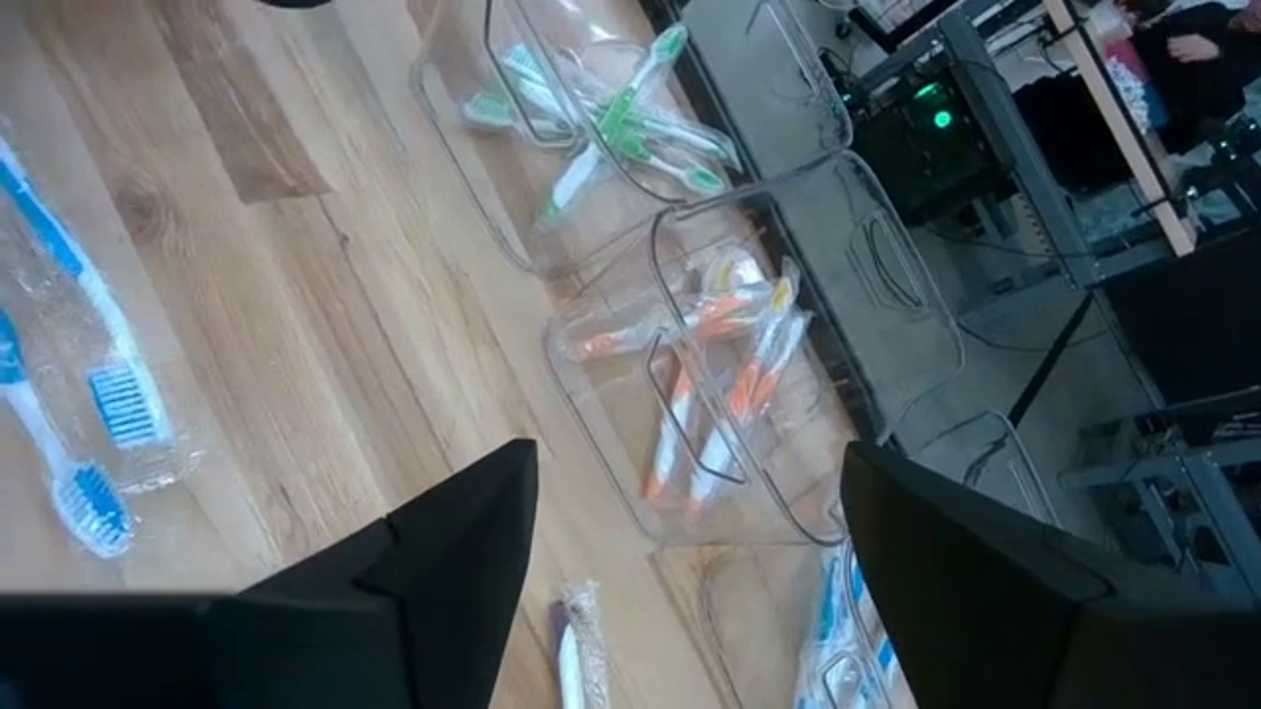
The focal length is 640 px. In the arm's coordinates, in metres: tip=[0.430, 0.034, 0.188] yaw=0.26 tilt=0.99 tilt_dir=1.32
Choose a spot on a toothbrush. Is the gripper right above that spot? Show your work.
Toothbrush: pixel (89, 505)
Spot straight below the gripper: (355, 584)
Error right in the picture ≈ -0.089 m
Error up in the picture ≈ 0.016 m
Picture right, in the arm's axes = (cos(yaw), sin(yaw)) = (cos(0.26), sin(0.26)) = (0.966, 0.257)
Picture up, in the arm's axes = (-sin(yaw), cos(yaw)) = (-0.257, 0.966)
Move = error right × picture right + error up × picture up = -0.089 × (0.966, 0.257) + 0.016 × (-0.257, 0.966) = (-0.090, -0.007) m
New position = tip + move = (0.430, 0.034) + (-0.090, -0.007) = (0.340, 0.027) m
Length of the move = √((-0.090)² + (-0.007)²) = 0.090 m
Lined up (within 0.02 m)? 0.090 ≥ 0.02, so no
